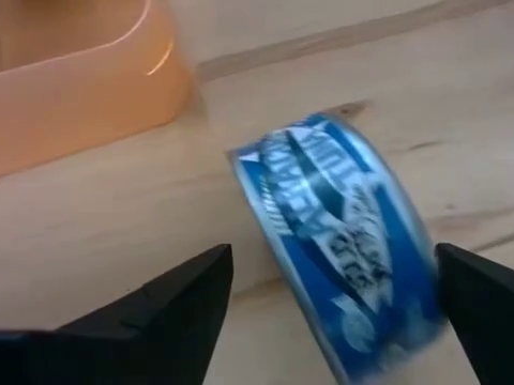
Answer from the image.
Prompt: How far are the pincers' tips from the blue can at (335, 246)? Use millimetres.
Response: Approximately 33 millimetres.

